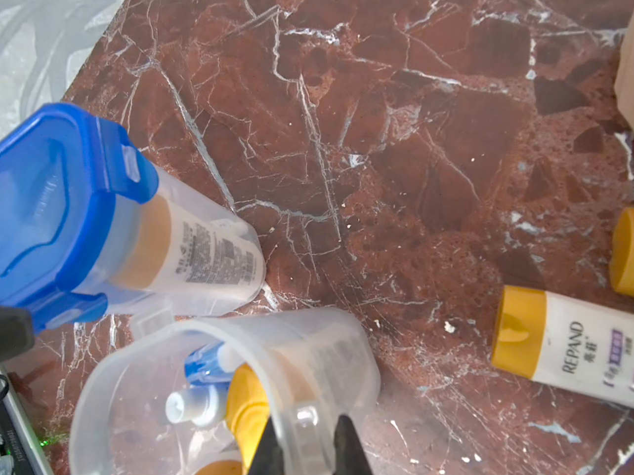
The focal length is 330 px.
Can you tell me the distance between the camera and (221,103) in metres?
0.31

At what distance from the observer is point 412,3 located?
0.26 m

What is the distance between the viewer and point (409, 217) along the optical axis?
0.740ft

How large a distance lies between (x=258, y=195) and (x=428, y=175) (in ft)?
0.43

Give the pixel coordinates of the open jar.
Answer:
(334, 351)

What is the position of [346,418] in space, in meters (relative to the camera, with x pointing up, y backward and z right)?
(-0.046, -0.090, 0.008)

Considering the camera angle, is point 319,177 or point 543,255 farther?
point 319,177

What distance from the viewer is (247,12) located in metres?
0.32

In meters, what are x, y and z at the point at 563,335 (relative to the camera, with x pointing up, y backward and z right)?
(-0.044, -0.163, 0.117)

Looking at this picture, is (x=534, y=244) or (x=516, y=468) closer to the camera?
(x=516, y=468)

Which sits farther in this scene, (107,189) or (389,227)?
(389,227)

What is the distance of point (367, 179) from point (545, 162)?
0.11 m

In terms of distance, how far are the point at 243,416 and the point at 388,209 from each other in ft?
0.54

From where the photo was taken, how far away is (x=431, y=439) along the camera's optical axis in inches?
7.60

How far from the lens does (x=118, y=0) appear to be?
448 mm

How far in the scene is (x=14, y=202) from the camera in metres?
0.13

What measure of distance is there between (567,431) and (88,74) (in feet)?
1.75

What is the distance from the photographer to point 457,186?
220 millimetres
